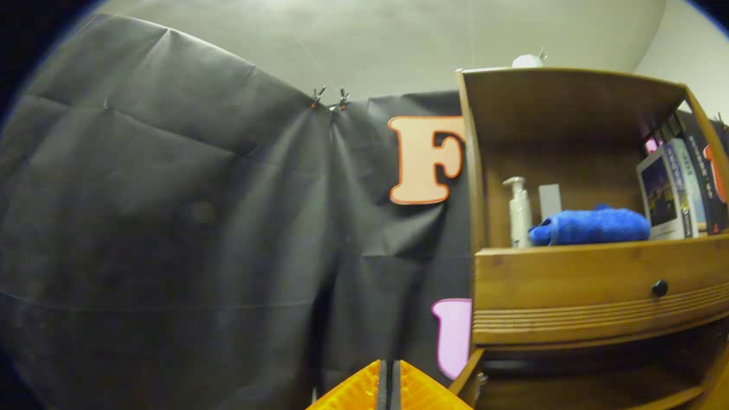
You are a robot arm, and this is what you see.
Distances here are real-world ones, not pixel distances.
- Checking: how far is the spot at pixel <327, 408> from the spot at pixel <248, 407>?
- 56.0 centimetres or so.
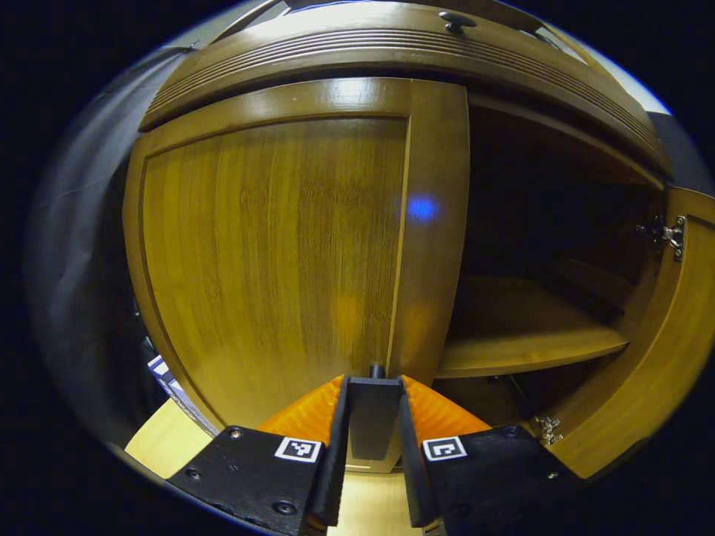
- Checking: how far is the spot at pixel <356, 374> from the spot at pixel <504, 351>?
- 11.6 centimetres or so.
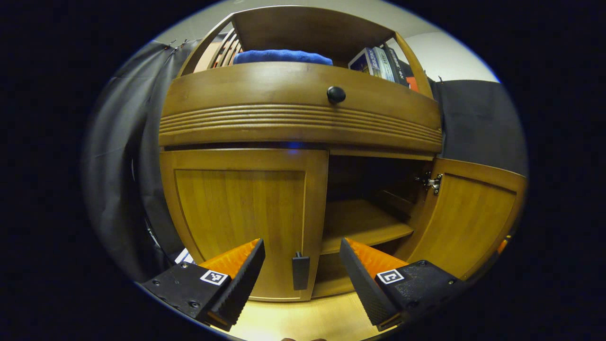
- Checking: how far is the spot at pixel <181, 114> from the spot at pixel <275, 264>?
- 33.8 centimetres or so.
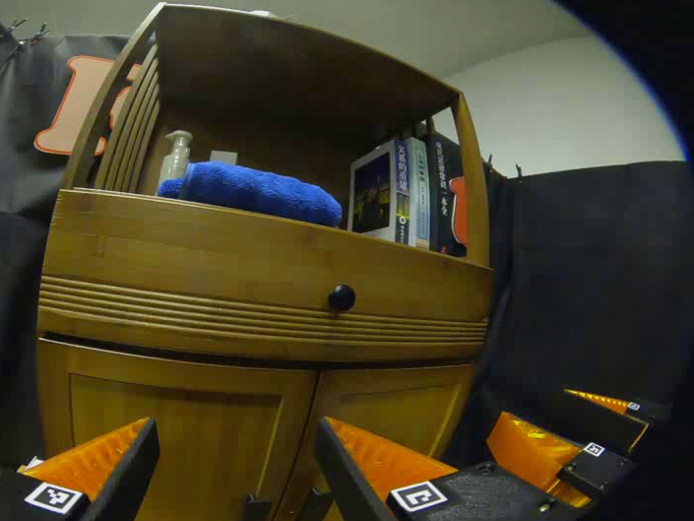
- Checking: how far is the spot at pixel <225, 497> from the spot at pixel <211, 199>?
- 36.9 centimetres or so.
